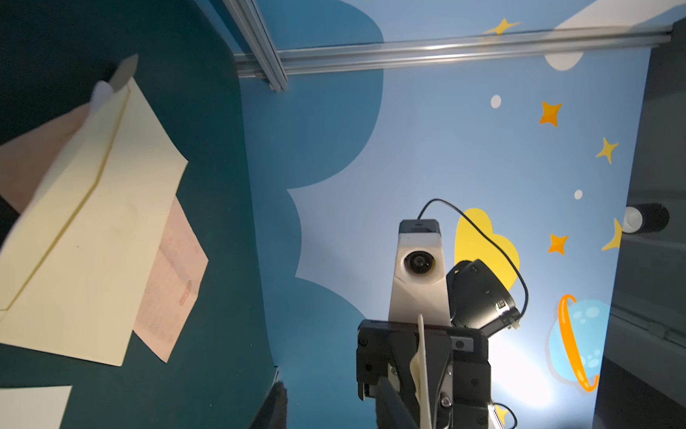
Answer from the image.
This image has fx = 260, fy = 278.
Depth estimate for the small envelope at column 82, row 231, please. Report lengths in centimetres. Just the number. 17.7
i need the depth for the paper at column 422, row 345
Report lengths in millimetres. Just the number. 178
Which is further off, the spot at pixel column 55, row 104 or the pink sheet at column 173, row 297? pink sheet at column 173, row 297
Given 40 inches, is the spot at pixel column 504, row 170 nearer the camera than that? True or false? True.
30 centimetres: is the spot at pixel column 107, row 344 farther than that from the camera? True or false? False.
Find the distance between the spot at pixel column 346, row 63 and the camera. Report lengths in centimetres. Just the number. 58.0
